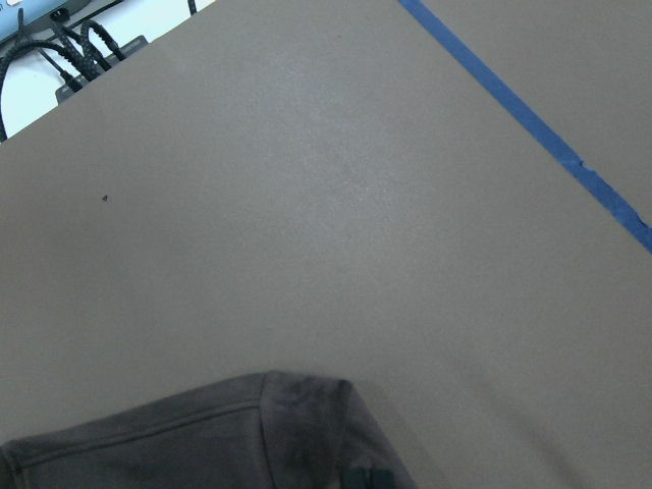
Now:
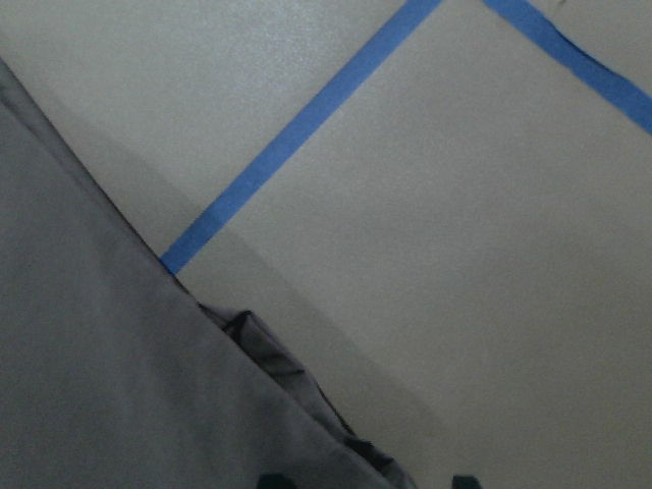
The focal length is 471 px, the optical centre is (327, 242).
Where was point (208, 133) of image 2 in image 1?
out of view
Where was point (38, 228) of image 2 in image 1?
out of view
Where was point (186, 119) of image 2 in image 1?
out of view
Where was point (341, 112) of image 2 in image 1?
out of view
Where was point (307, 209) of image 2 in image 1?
out of view
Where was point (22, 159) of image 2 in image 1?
out of view
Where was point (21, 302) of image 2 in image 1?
out of view
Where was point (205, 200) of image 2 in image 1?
out of view
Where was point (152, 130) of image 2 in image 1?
out of view
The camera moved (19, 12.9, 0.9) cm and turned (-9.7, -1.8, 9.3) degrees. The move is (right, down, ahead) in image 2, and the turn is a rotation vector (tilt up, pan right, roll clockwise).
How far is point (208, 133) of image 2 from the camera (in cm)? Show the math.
In image 1: out of view, so can't triangulate
Depth ≈ 18.9 cm
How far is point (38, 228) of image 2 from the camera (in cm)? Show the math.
In image 1: out of view, so can't triangulate
Depth ≈ 19.4 cm
